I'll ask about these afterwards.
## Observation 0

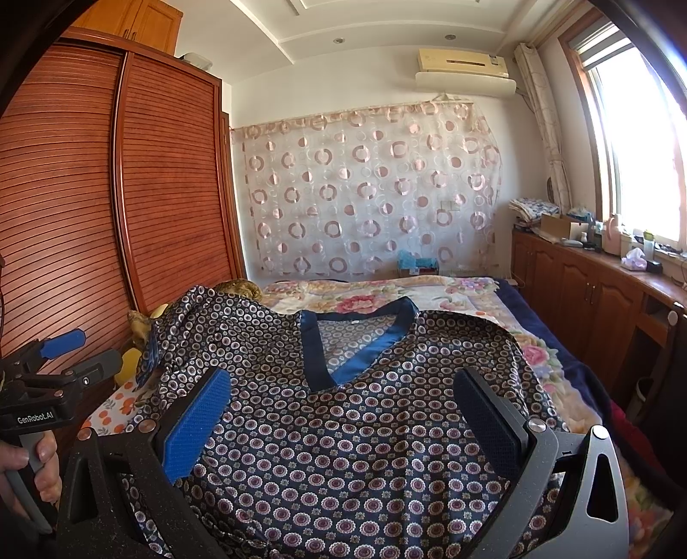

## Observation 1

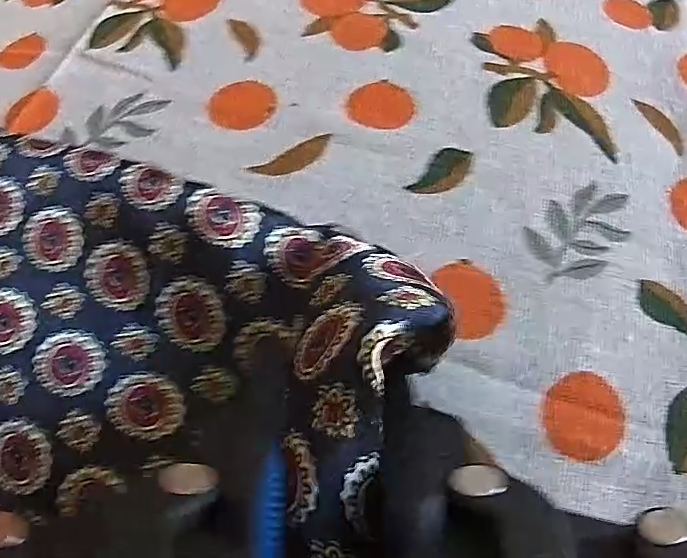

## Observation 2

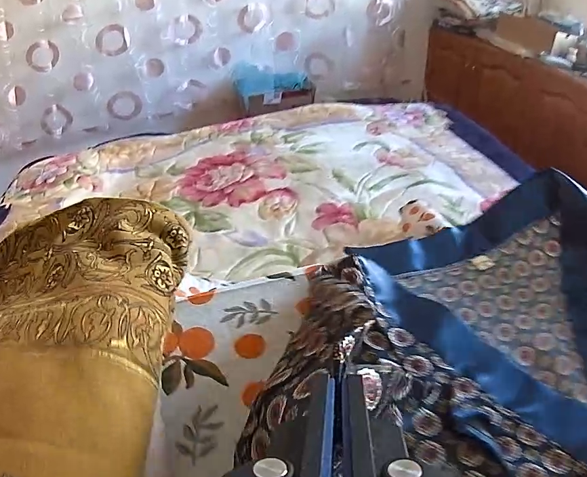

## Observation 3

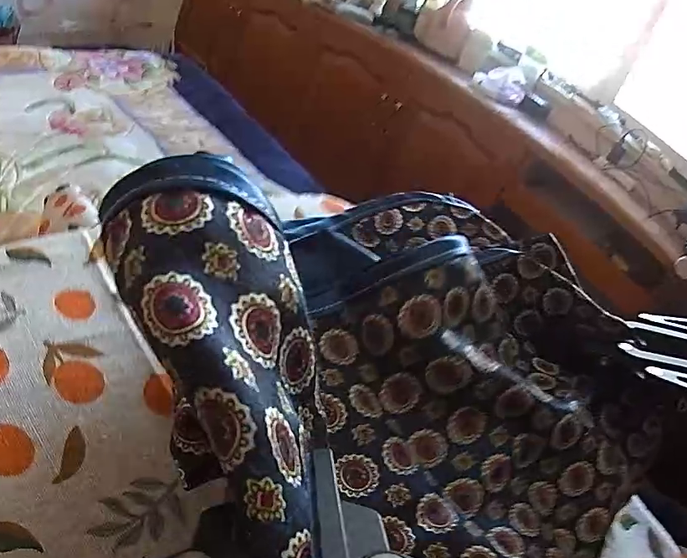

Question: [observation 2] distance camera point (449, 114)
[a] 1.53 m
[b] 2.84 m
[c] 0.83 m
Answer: [a] 1.53 m

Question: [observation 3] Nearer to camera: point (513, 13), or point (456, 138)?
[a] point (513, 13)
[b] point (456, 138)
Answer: [b] point (456, 138)

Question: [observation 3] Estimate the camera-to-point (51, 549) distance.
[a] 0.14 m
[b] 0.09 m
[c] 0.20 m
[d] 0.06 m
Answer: [a] 0.14 m

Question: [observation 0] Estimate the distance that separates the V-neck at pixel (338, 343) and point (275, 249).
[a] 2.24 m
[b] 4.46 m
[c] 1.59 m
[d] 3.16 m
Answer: [a] 2.24 m

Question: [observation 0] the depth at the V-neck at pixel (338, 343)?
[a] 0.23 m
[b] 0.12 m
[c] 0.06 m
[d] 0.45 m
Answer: [d] 0.45 m

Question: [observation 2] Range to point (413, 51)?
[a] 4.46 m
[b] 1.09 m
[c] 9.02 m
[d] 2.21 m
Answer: [d] 2.21 m

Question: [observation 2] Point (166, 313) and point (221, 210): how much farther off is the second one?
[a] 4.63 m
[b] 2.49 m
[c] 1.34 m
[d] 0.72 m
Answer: [d] 0.72 m

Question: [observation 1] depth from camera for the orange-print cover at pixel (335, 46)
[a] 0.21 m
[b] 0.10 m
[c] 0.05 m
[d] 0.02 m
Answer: [a] 0.21 m

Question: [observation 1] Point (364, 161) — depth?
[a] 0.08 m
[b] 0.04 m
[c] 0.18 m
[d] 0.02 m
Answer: [c] 0.18 m

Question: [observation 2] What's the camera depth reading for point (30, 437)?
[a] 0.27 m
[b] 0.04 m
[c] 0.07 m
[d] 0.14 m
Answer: [d] 0.14 m

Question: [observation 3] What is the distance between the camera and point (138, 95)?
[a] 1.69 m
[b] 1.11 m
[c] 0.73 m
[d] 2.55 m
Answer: [b] 1.11 m

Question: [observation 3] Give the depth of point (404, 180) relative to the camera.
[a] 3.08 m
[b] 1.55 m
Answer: [b] 1.55 m

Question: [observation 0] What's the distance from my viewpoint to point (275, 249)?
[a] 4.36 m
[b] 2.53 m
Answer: [b] 2.53 m

